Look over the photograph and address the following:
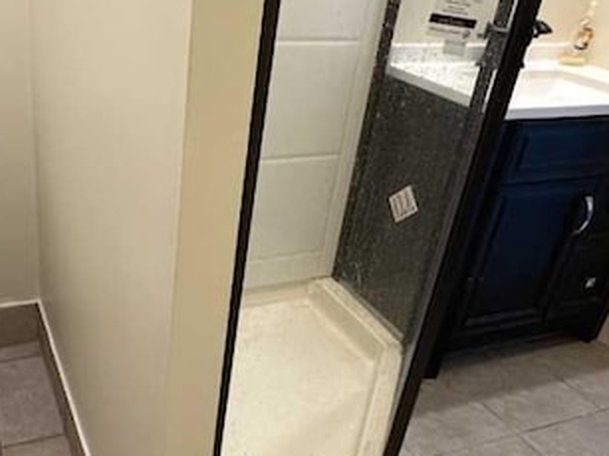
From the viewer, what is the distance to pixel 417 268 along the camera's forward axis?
1306mm

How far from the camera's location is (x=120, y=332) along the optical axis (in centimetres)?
102

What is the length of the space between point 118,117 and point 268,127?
0.88 m

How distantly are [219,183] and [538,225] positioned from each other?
4.76 ft

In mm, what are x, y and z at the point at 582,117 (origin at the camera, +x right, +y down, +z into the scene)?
(697, -283, 1833)

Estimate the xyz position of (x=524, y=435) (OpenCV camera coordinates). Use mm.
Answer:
(590, 578, 1901)

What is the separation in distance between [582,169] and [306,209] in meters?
0.76

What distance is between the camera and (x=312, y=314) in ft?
5.98

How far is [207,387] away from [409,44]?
3.34 ft

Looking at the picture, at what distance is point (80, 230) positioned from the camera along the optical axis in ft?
4.02

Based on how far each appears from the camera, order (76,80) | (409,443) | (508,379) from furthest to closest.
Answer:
(508,379), (409,443), (76,80)

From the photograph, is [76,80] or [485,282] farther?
[485,282]

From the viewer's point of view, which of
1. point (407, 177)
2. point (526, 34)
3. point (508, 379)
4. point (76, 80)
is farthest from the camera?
point (508, 379)

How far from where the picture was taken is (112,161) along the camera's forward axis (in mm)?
965

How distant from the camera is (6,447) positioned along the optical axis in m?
1.49

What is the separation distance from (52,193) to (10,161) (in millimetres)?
261

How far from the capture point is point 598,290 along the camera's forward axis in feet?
7.52

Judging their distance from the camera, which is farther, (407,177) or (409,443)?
(409,443)

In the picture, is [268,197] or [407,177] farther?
[268,197]

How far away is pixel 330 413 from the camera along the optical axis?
5.09 feet

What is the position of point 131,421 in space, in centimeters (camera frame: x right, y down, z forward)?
(-29, 32, 102)

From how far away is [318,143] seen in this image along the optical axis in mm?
1846

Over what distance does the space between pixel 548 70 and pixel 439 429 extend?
1208 millimetres
